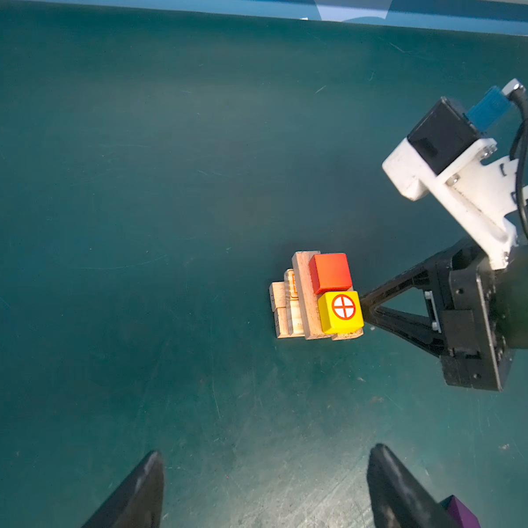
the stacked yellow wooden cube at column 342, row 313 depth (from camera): 0.237 meters
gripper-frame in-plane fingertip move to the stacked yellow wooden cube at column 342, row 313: 0.064 meters right, 0.036 meters down
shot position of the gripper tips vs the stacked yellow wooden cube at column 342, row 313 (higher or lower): lower
